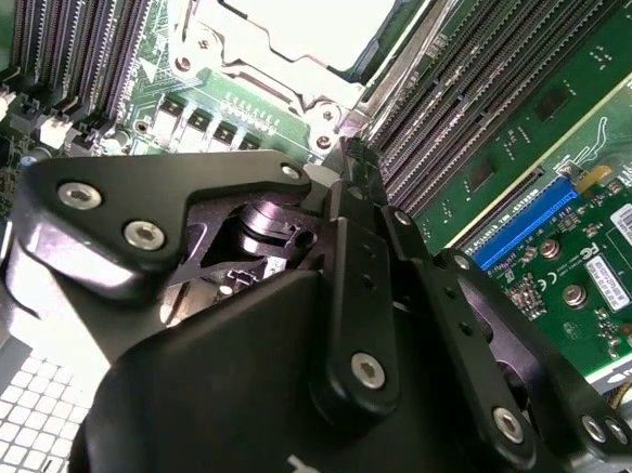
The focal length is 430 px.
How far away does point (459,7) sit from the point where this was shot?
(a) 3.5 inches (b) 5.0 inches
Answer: (b) 5.0 inches
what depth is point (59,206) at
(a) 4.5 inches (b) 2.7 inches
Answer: (b) 2.7 inches
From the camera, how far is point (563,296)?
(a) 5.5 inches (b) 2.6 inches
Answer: (a) 5.5 inches
